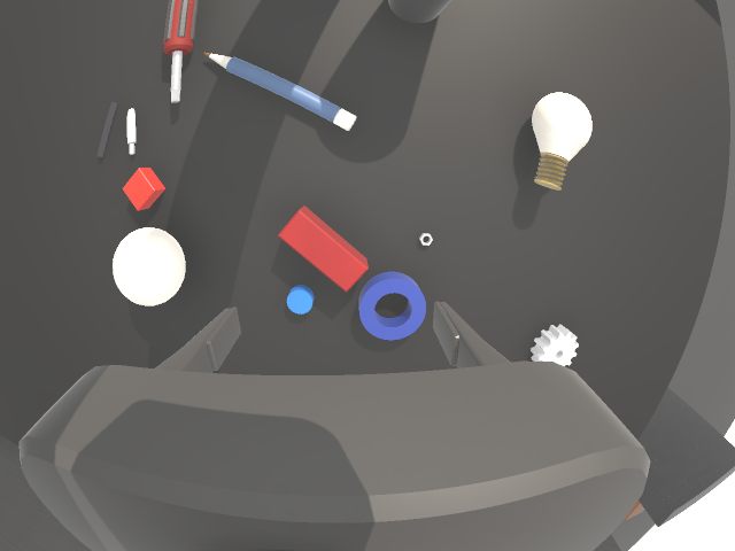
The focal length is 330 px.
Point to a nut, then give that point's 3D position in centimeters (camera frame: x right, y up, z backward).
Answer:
[428,241], at (5.2, 2.9, -27.7)

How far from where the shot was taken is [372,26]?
22.1 cm

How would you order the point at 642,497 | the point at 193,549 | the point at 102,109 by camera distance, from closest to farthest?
the point at 193,549
the point at 102,109
the point at 642,497

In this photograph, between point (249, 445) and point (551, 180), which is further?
point (551, 180)

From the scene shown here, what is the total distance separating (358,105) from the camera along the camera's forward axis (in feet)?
0.796

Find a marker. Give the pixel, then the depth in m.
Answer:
[286, 90], 0.223 m

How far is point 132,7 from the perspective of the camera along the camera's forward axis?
0.189 m

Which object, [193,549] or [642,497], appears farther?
[642,497]

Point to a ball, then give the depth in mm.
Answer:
[148,266], 212 mm

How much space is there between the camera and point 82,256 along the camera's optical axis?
263 mm

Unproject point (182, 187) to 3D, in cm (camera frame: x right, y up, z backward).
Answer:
(-16.4, 7.8, -25.3)

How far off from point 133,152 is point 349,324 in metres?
0.260

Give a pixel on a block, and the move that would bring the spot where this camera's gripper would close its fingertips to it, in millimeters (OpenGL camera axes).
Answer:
[324,248], offset (-18, 38, -104)

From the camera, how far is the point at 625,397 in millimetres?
369

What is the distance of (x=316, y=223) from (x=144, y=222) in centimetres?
17.3

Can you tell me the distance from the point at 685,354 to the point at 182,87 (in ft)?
7.847

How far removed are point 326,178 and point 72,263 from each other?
0.302 meters

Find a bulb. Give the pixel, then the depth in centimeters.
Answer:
[559,134], 21.3 centimeters

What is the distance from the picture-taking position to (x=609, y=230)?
0.286 metres

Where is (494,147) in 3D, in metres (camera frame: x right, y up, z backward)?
(0.110, 0.111, -0.258)

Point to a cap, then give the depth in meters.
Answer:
(300, 299), 0.276 meters

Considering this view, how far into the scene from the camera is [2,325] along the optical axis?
10.98 inches

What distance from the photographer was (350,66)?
0.760 feet
